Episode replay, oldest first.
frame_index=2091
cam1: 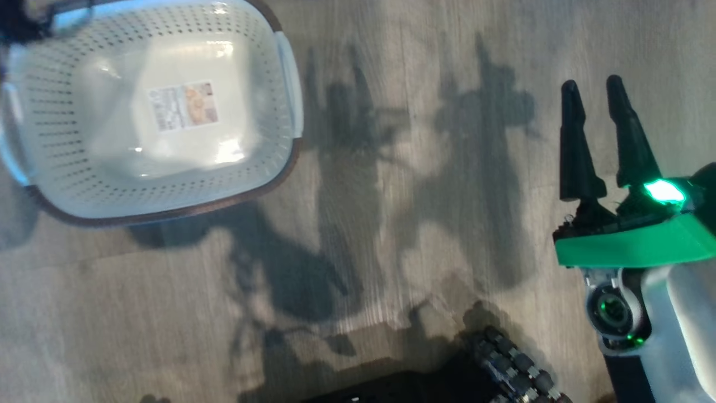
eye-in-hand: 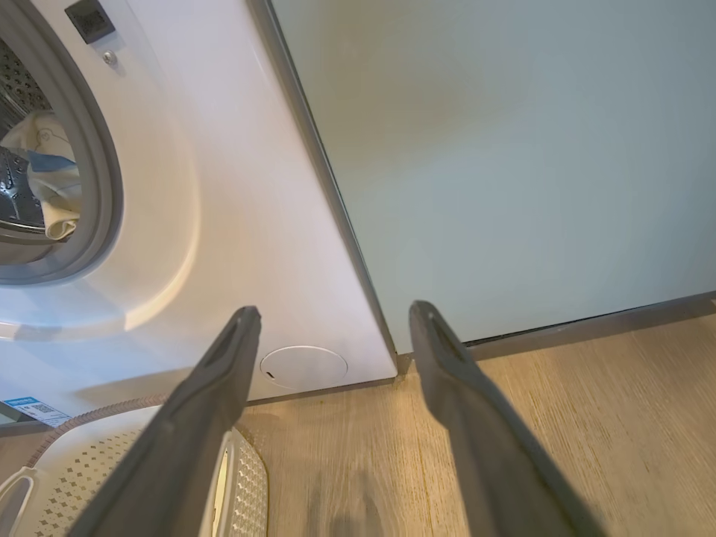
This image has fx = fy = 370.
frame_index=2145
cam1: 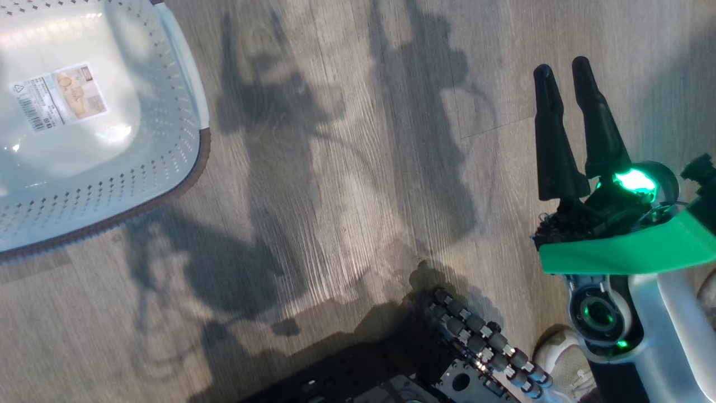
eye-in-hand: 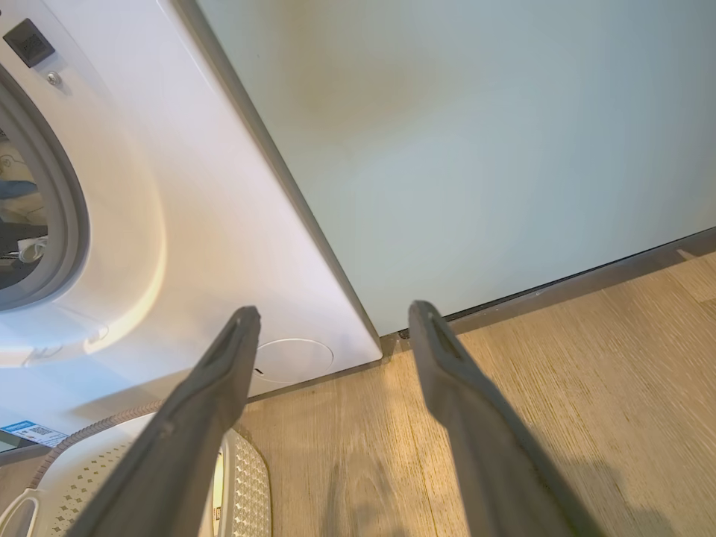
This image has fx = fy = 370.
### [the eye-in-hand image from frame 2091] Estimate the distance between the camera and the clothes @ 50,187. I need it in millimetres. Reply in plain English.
The depth is 399 millimeters.

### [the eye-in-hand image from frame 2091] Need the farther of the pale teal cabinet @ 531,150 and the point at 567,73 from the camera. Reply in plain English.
That's the pale teal cabinet @ 531,150.

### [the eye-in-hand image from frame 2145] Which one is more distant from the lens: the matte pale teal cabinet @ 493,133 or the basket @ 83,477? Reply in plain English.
The farther one is the basket.

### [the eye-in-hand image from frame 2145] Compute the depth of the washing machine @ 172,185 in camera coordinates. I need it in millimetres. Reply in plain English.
Depth: 266 millimeters.

